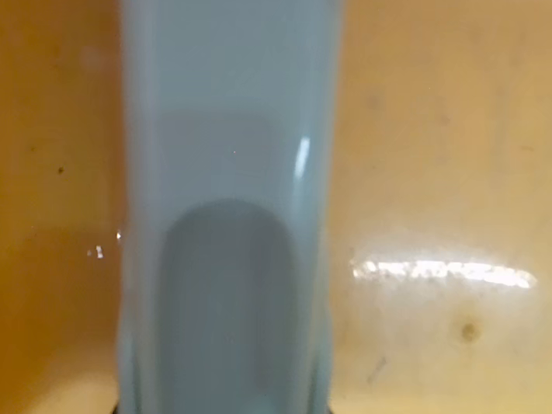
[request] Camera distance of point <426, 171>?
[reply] Around 11.0 centimetres
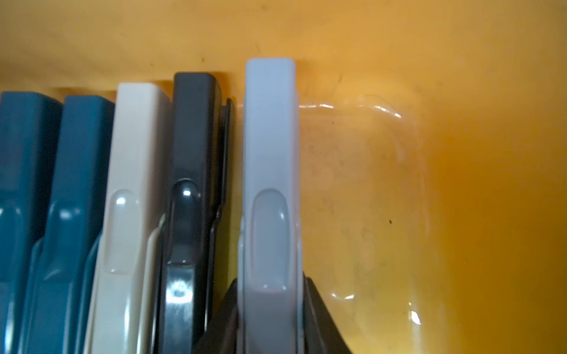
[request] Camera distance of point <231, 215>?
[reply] Around 12.6 centimetres
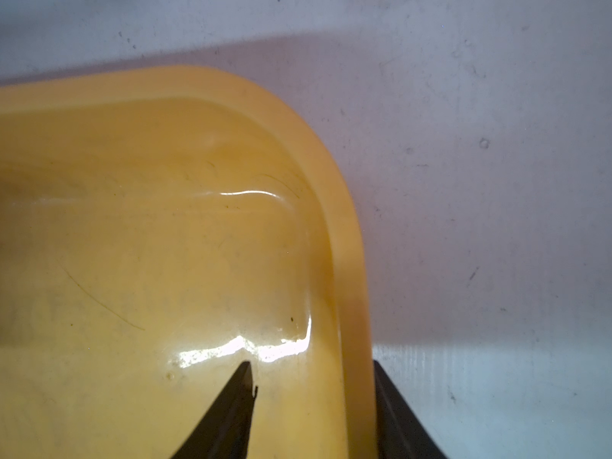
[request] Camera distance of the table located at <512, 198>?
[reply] Around 12.1 centimetres
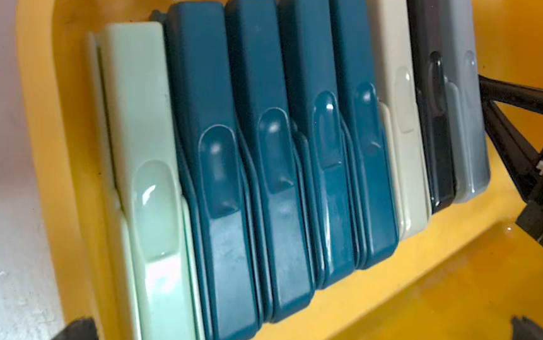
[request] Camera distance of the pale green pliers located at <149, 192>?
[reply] Around 16.2 centimetres
